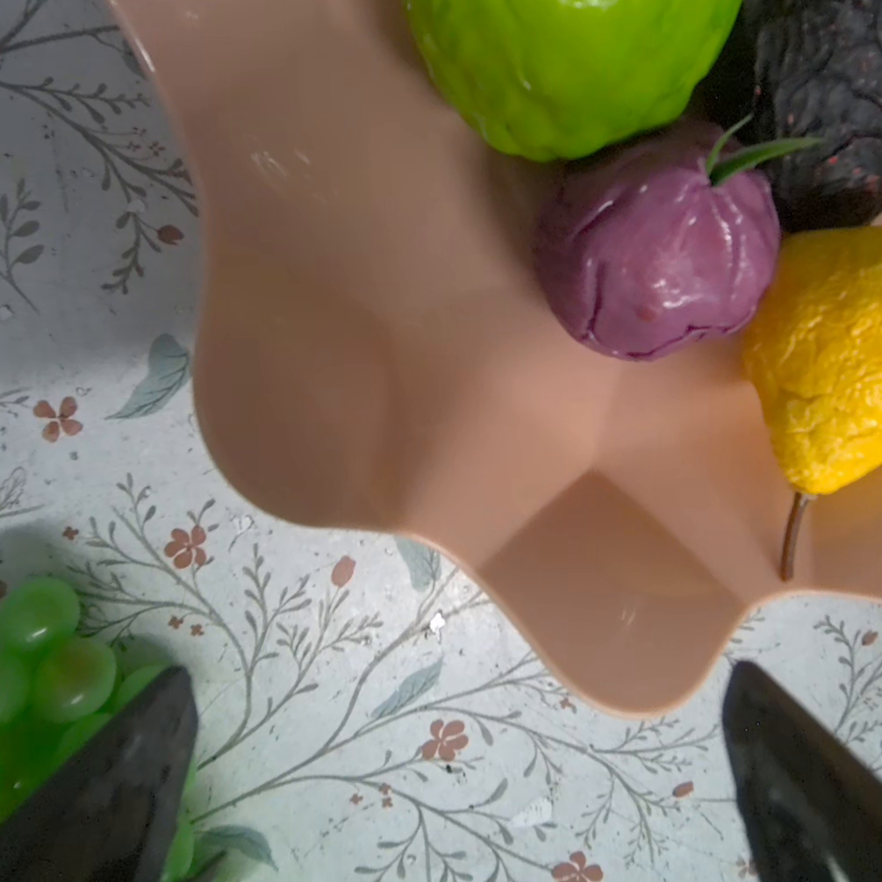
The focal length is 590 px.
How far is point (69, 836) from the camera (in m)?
0.065
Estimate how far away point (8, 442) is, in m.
0.165
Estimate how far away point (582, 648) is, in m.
0.131
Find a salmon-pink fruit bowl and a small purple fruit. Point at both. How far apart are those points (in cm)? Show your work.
Salmon-pink fruit bowl: pixel (405, 405), depth ≈ 14.2 cm
Small purple fruit: pixel (657, 240), depth ≈ 12.7 cm
Gap across the image ≈ 6.5 cm
Depth gap = 14.2 - 12.7 = 1.5 cm
Straight-line distance = √(gap across the image² + depth gap²) = √(6.5² + 1.5²) = 6.7 cm
